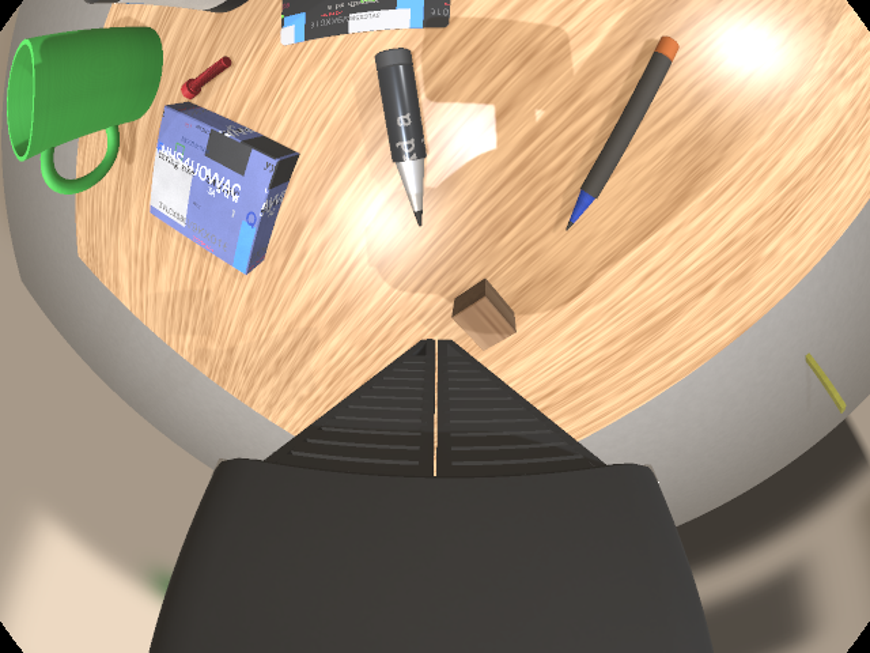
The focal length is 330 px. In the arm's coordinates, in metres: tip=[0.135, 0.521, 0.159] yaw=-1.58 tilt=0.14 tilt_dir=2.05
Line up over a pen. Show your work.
Pen: at (625, 125)
Where the gripper would land: (455, 256)
Gap right in the image ≈ 0.076 m
Gap up in the image ≈ 0.081 m
Image right, in the arm's axes = (cos(yaw), sin(yaw)) = (cos(-1.58), sin(-1.58)) = (-0.009, -1.000)
Image up, in the arm's axes = (-sin(yaw), cos(yaw)) = (1.000, -0.009)
Move = gap right × image right + gap up × image up = 0.076 × (-0.009, -1.000) + 0.081 × (1.000, -0.009) = (0.080, -0.077) m
Target = tip + move = (0.135, 0.521) + (0.080, -0.077) = (0.215, 0.444) m
Length of the move = √(0.080² + (-0.077)²) = 0.111 m
Lined up before moving (within 0.02 m)? 0.111 ≥ 0.02, so no
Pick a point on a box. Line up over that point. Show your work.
Box: at (219, 182)
Where the gripper would land: (455, 256)
Gap right in the image ≈ -0.126 m
Gap up in the image ≈ 0.052 m
Image right, in the arm's axes = (cos(yaw), sin(yaw)) = (cos(-1.58), sin(-1.58)) = (-0.009, -1.000)
Image up, in the arm's axes = (-sin(yaw), cos(yaw)) = (1.000, -0.009)
Move = gap right × image right + gap up × image up = -0.126 × (-0.009, -1.000) + 0.052 × (1.000, -0.009) = (0.053, 0.126) m
Target = tip + move = (0.135, 0.521) + (0.053, 0.126) = (0.188, 0.647) m
Length of the move = √(0.053² + 0.126²) = 0.137 m
Lined up before moving (within 0.02 m)? 0.137 ≥ 0.02, so no
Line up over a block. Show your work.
Block: at (484, 314)
Where the gripper would land: (455, 256)
Gap right in the image ≈ 0.018 m
Gap up in the image ≈ -0.022 m
Image right, in the arm's axes = (cos(yaw), sin(yaw)) = (cos(-1.58), sin(-1.58)) = (-0.009, -1.000)
Image up, in the arm's axes = (-sin(yaw), cos(yaw)) = (1.000, -0.009)
Move = gap right × image right + gap up × image up = 0.018 × (-0.009, -1.000) + (-0.022) × (1.000, -0.009) = (-0.022, -0.018) m
Target = tip + move = (0.135, 0.521) + (-0.022, -0.018) = (0.113, 0.503) m
Length of the move = √((-0.022)² + (-0.018)²) = 0.028 m
Lined up before moving (within 0.02 m)? 0.028 ≥ 0.02, so no
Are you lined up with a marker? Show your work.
Marker: at (403, 121)
Where the gripper would land: (455, 256)
Gap right in the image ≈ -0.024 m
Gap up in the image ≈ 0.072 m
Image right, in the arm's axes = (cos(yaw), sin(yaw)) = (cos(-1.58), sin(-1.58)) = (-0.009, -1.000)
Image up, in the arm's axes = (-sin(yaw), cos(yaw)) = (1.000, -0.009)
Move = gap right × image right + gap up × image up = -0.024 × (-0.009, -1.000) + 0.072 × (1.000, -0.009) = (0.072, 0.023) m
Target = tip + move = (0.135, 0.521) + (0.072, 0.023) = (0.207, 0.544) m
Length of the move = √(0.072² + 0.023²) = 0.076 m
Lined up (within 0.02 m)? 0.076 ≥ 0.02, so no
